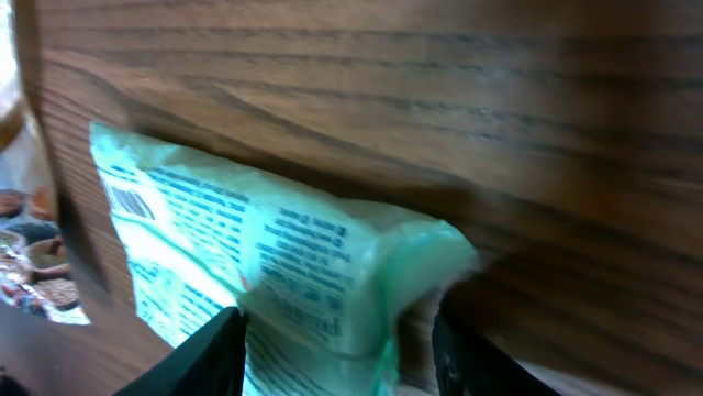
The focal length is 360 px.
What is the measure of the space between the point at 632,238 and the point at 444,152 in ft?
0.133

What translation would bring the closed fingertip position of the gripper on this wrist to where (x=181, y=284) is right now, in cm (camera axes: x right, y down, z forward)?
(-5.2, -0.7, 1.7)

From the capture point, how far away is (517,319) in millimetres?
87

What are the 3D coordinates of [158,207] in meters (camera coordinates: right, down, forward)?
(-0.055, 0.003, 0.103)

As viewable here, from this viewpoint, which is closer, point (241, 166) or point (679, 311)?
point (679, 311)

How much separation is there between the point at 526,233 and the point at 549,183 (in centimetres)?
1.3

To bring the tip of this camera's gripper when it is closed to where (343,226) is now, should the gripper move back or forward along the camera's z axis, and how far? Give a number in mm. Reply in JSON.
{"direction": "back", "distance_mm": 24}

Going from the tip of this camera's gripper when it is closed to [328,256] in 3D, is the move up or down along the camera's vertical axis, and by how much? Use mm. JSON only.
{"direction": "up", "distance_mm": 22}

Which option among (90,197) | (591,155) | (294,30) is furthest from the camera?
(90,197)

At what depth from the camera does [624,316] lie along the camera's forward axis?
0.246 feet

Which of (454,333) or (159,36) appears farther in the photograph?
(159,36)

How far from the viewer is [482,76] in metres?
0.073

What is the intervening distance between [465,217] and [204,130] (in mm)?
85

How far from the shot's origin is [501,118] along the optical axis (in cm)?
7.4

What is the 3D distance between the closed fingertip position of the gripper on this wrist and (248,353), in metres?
0.029

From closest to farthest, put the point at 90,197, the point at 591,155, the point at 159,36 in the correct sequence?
the point at 591,155
the point at 159,36
the point at 90,197

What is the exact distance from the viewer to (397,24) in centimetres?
7.7

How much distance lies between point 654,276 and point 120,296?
0.221m

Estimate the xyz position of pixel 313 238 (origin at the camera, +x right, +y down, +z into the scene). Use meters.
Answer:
(-0.007, 0.009, 0.075)

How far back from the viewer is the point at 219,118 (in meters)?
0.112

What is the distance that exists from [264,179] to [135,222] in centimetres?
5.7

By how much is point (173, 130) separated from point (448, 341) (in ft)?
0.361

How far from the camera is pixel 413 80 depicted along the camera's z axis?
80 millimetres

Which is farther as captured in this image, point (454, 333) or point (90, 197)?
point (90, 197)

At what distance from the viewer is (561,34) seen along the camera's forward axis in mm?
64

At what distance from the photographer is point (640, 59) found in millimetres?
60

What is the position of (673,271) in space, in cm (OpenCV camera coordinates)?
(6.3, 1.4, 6.8)
